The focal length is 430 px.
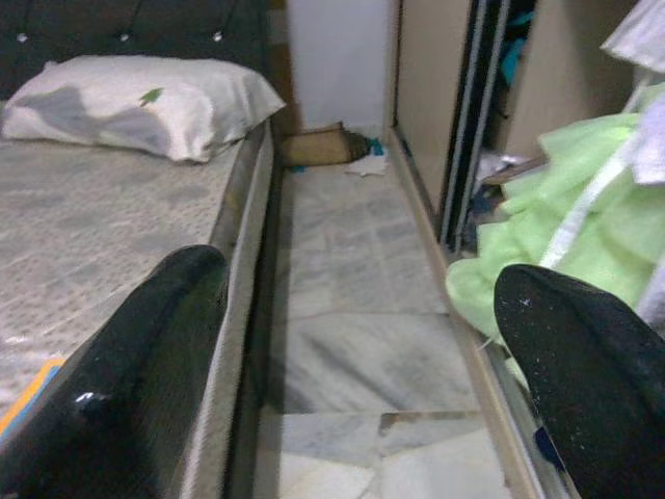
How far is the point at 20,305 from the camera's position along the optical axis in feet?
2.027

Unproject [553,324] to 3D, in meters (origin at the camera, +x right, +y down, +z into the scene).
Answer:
(0.042, 0.014, 0.080)

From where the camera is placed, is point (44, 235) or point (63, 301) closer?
point (63, 301)

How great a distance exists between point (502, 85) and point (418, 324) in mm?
635

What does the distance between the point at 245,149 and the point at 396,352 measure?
610 mm

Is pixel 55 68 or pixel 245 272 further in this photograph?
pixel 55 68

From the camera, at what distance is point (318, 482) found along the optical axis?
0.815 meters

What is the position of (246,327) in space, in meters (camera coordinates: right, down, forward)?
(-0.173, 0.154, 0.836)

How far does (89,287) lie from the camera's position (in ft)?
2.093

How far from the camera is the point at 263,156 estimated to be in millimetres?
1129

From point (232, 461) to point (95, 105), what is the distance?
0.810m

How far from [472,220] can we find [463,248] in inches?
3.78

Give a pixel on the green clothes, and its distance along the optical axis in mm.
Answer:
(566, 224), 633 mm

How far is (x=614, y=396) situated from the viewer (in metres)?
0.064

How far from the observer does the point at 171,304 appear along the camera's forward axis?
0.071 metres

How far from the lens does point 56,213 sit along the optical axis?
80.9cm

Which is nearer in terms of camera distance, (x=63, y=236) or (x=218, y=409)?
(x=218, y=409)

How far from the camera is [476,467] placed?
0.816 metres
